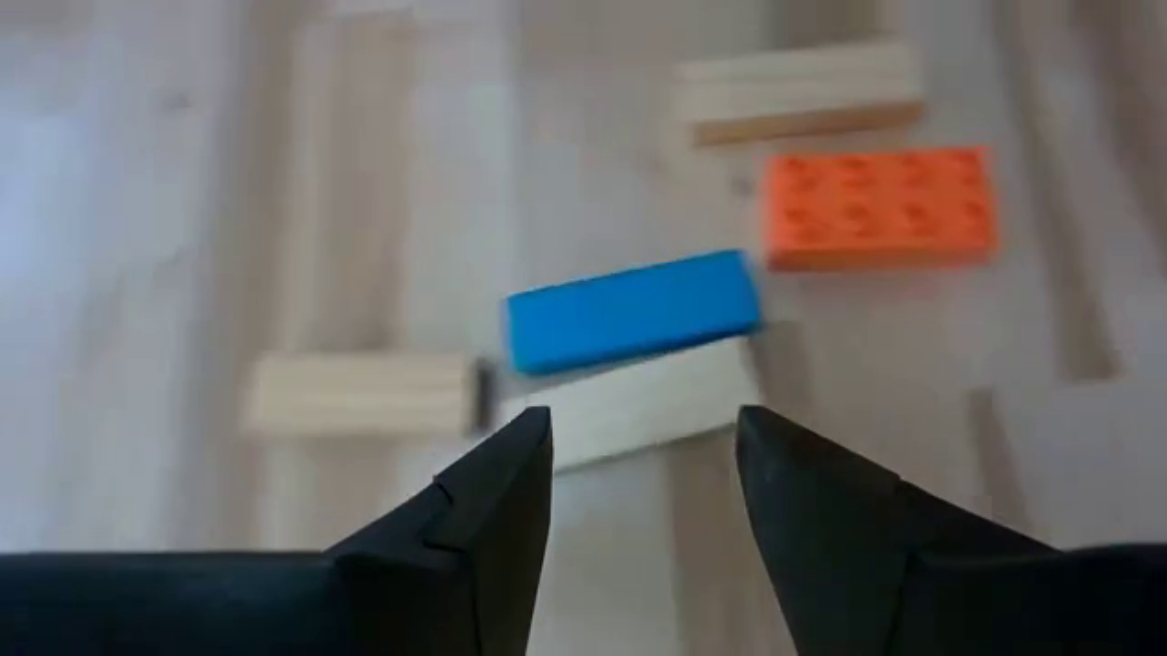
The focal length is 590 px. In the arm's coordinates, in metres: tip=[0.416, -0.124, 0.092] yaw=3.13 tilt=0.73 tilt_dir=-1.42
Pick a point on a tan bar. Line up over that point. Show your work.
Tan bar: pixel (637, 405)
Spot straight below the gripper: (659, 485)
Error right in the picture ≈ -0.004 m
Error up in the picture ≈ 0.020 m
Picture right, in the arm's axes = (cos(yaw), sin(yaw)) = (cos(3.13), sin(3.13)) = (-1.000, 0.012)
Picture up, in the arm's axes = (-sin(yaw), cos(yaw)) = (-0.012, -1.000)
Move = error right * picture right + error up * picture up = -0.004 * (-1.000, 0.012) + 0.020 * (-0.012, -1.000) = (0.004, -0.020) m
Goal = tip + move = (0.416, -0.124) + (0.004, -0.020) = (0.420, -0.144) m
Length of the move = sqrt(0.004^2 + (-0.020)^2) = 0.02040 m
Lined up before moving (within 0.02 m)? 0.02040 >= 0.02, so no
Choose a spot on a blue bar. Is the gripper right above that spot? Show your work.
Blue bar: pixel (635, 312)
Spot straight below the gripper: (659, 485)
Error right in the picture ≈ -0.005 m
Error up in the picture ≈ 0.049 m
Picture right, in the arm's axes = (cos(yaw), sin(yaw)) = (cos(3.13), sin(3.13)) = (-1.000, 0.012)
Picture up, in the arm's axes = (-sin(yaw), cos(yaw)) = (-0.012, -1.000)
Move = error right * picture right + error up * picture up = -0.005 * (-1.000, 0.012) + 0.049 * (-0.012, -1.000) = (0.004, -0.049) m
Goal = tip + move = (0.416, -0.124) + (0.004, -0.049) = (0.420, -0.173) m
Length of the move = sqrt(0.004^2 + (-0.049)^2) = 0.049 m
Lined up (within 0.02 m)? 0.049 >= 0.02, so no
